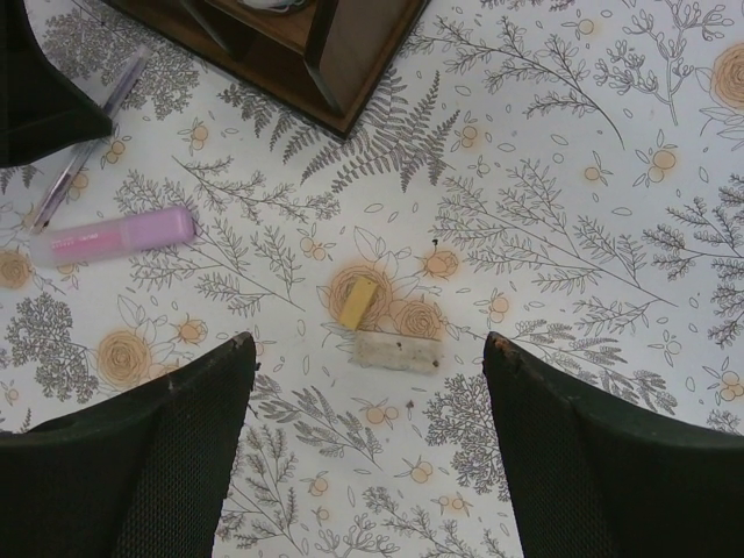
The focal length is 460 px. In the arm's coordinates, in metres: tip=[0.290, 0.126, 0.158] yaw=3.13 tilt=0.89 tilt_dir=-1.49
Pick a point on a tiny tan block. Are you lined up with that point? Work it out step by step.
Tiny tan block: at (363, 291)
Spot straight below the gripper: (397, 317)
Error right in the picture ≈ -0.019 m
Error up in the picture ≈ 0.017 m
Picture right, in the arm's axes = (cos(yaw), sin(yaw)) = (cos(3.13), sin(3.13)) = (-1.000, 0.012)
Picture up, in the arm's axes = (-sin(yaw), cos(yaw)) = (-0.012, -1.000)
Move = error right * picture right + error up * picture up = -0.019 * (-1.000, 0.012) + 0.017 * (-0.012, -1.000) = (0.019, -0.017) m
Goal = tip + move = (0.290, 0.126) + (0.019, -0.017) = (0.309, 0.109) m
Distance to move = sqrt(0.019^2 + (-0.017)^2) = 0.025 m
Lined up (within 0.02 m)? 0.025 >= 0.02, so no
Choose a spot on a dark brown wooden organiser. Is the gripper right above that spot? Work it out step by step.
Dark brown wooden organiser: at (321, 57)
Spot straight below the gripper: (397, 317)
Error right in the picture ≈ -0.028 m
Error up in the picture ≈ 0.123 m
Picture right, in the arm's axes = (cos(yaw), sin(yaw)) = (cos(3.13), sin(3.13)) = (-1.000, 0.012)
Picture up, in the arm's axes = (-sin(yaw), cos(yaw)) = (-0.012, -1.000)
Move = error right * picture right + error up * picture up = -0.028 * (-1.000, 0.012) + 0.123 * (-0.012, -1.000) = (0.027, -0.123) m
Goal = tip + move = (0.290, 0.126) + (0.027, -0.123) = (0.317, 0.003) m
Distance to move = sqrt(0.027^2 + (-0.123)^2) = 0.126 m
Lined up (within 0.02 m)? 0.126 >= 0.02, so no
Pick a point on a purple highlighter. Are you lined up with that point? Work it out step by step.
Purple highlighter: at (156, 229)
Spot straight below the gripper: (397, 317)
Error right in the picture ≈ -0.154 m
Error up in the picture ≈ 0.056 m
Picture right, in the arm's axes = (cos(yaw), sin(yaw)) = (cos(3.13), sin(3.13)) = (-1.000, 0.012)
Picture up, in the arm's axes = (-sin(yaw), cos(yaw)) = (-0.012, -1.000)
Move = error right * picture right + error up * picture up = -0.154 * (-1.000, 0.012) + 0.056 * (-0.012, -1.000) = (0.153, -0.058) m
Goal = tip + move = (0.290, 0.126) + (0.153, -0.058) = (0.443, 0.068) m
Distance to move = sqrt(0.153^2 + (-0.058)^2) = 0.164 m
Lined up (within 0.02 m)? 0.164 >= 0.02, so no
